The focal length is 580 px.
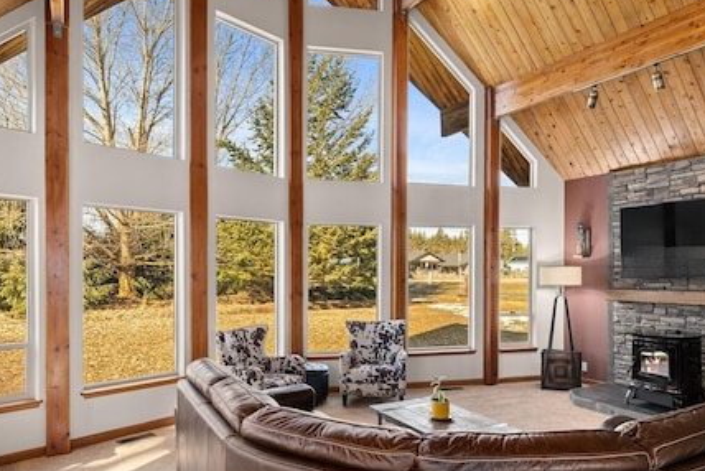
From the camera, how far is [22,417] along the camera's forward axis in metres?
4.83

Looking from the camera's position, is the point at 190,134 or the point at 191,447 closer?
the point at 191,447

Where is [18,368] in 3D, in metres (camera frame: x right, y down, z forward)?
(-2.71, 1.08, 4.96)

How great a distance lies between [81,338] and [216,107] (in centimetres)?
265

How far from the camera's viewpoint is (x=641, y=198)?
274 inches

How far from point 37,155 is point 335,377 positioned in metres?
3.96

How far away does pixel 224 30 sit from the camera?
638 cm

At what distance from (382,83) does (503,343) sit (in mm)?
3776

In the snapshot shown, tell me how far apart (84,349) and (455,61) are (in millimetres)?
5438

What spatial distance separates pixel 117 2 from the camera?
556 centimetres

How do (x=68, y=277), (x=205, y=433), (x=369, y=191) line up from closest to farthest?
1. (x=205, y=433)
2. (x=68, y=277)
3. (x=369, y=191)

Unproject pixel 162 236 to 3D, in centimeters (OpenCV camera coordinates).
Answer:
(-185, 0, 582)

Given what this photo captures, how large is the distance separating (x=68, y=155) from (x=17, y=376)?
1855 millimetres

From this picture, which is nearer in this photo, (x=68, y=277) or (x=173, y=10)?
(x=68, y=277)

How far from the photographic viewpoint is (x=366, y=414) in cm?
610

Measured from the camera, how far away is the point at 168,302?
19.2ft

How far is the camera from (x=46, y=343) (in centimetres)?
494

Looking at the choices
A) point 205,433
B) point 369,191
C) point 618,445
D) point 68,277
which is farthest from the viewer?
point 369,191

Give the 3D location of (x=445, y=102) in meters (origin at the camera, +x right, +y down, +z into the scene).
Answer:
(1.24, -1.76, 7.62)

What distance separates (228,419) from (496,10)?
5429 millimetres

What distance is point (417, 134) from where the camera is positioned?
7.50 meters

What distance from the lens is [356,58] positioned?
7.25 meters

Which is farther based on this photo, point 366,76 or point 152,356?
point 366,76
